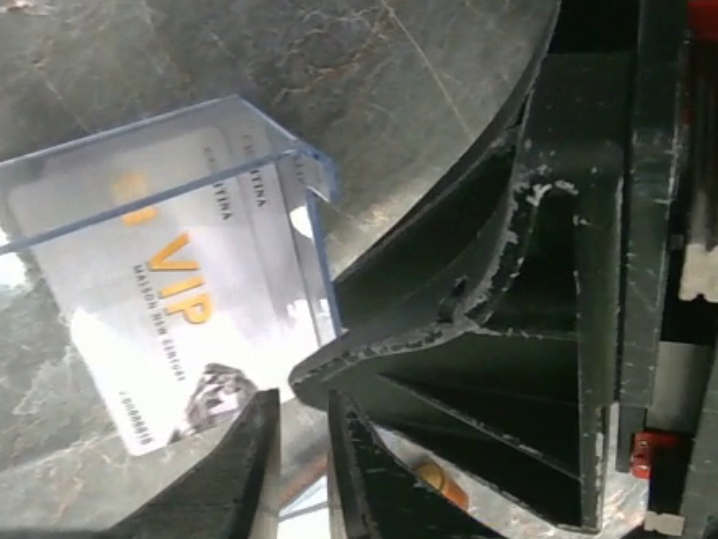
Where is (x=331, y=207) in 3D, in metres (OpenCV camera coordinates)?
(-0.009, -0.018, 0.216)

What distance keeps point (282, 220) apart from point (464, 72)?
6.9 cm

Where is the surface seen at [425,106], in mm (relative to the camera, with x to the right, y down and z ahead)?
(19, -48, 214)

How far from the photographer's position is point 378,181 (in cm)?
21.8

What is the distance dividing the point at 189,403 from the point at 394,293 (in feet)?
0.28

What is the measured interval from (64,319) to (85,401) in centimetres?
2.9

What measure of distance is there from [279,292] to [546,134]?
14.6cm

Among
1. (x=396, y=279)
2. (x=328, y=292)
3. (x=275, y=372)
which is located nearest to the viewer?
(x=396, y=279)

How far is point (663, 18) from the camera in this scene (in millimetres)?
92

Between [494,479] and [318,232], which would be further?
[318,232]

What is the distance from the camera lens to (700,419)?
0.11 metres

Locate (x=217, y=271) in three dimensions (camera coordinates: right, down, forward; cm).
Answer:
(-4.3, 0.1, 21.0)

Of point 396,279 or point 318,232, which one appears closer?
point 396,279

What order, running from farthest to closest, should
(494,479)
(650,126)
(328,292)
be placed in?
1. (328,292)
2. (494,479)
3. (650,126)

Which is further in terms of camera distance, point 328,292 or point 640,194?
point 328,292

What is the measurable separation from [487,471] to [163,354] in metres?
0.11

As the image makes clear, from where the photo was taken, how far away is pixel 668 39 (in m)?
0.09

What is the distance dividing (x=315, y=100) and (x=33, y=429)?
0.13 metres

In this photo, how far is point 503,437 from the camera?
0.14 metres

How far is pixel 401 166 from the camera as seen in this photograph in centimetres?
21.9

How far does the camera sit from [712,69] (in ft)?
0.31

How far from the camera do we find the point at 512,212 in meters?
0.09

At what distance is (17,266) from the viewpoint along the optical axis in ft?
0.62
